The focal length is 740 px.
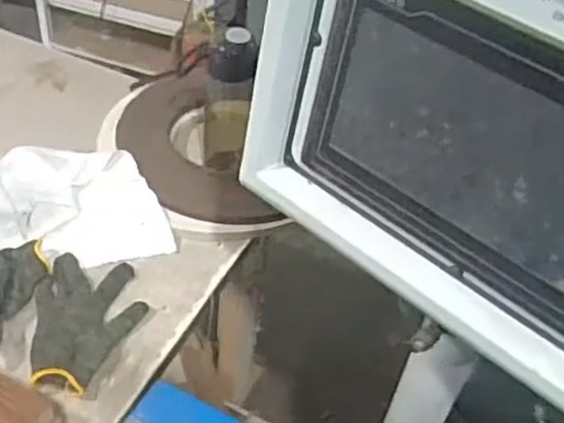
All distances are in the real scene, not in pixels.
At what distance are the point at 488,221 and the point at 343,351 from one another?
1.198m

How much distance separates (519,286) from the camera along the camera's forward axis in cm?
55.9

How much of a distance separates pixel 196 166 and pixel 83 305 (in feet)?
0.987

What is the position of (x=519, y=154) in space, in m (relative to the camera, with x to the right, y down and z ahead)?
(0.158, -0.037, 0.516)

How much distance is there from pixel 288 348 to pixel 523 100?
4.575 ft

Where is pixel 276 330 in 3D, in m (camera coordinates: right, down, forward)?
(-0.017, 0.297, 1.838)

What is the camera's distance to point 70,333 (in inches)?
35.29

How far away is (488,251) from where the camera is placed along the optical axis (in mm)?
564

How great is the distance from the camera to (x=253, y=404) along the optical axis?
6.207ft

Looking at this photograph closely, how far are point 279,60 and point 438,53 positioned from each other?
13.7 cm

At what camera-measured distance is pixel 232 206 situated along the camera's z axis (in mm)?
1062

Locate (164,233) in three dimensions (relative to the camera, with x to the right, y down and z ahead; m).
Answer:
(-0.167, 0.032, 1.034)

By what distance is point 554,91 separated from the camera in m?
0.482

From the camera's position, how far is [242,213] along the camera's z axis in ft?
3.436

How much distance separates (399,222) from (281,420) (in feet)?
4.370

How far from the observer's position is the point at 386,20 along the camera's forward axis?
21.55 inches

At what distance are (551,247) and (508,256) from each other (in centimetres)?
3.4

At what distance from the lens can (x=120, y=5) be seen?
8.199 feet
